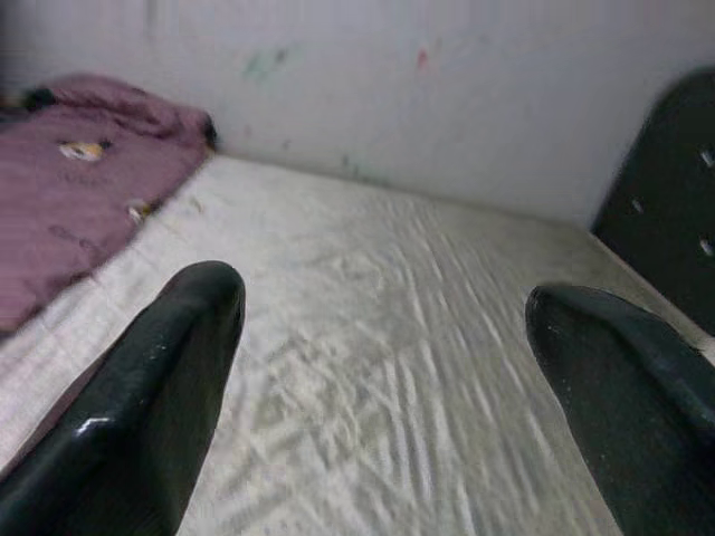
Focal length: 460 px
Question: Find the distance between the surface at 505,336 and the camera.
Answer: 33.1 in.

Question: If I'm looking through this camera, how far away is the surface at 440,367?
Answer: 28.3 in.

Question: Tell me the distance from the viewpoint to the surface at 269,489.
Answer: 18.9 in.

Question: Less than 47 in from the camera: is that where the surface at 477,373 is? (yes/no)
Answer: Yes.

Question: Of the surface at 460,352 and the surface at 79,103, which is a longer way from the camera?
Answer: The surface at 79,103.

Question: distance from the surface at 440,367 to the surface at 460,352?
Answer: 2.6 in.

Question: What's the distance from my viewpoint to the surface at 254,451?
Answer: 20.3 in.

